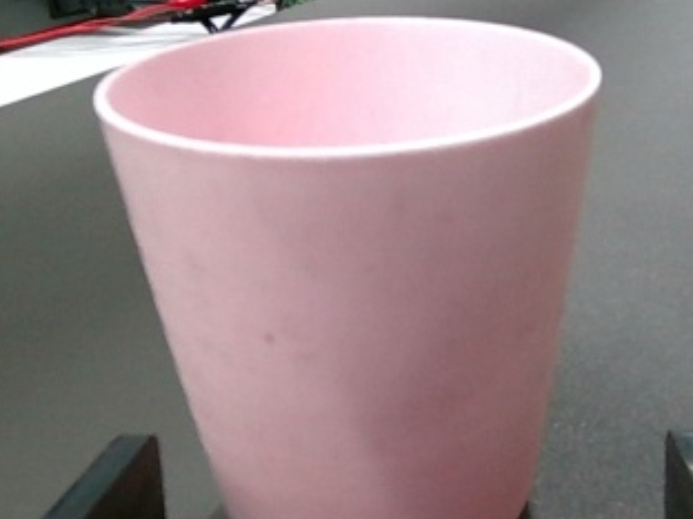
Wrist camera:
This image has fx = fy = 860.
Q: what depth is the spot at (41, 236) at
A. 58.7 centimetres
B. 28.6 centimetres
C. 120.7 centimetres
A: B
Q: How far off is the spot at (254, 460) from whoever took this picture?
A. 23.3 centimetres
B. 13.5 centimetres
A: B
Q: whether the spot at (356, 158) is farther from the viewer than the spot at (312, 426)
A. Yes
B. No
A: B
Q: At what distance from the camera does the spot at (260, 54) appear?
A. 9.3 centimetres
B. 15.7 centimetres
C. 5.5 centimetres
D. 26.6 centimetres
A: B
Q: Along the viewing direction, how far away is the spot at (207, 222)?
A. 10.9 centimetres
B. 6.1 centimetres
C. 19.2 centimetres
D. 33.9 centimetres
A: A
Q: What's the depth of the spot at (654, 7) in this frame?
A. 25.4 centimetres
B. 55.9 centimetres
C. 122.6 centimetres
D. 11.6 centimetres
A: B
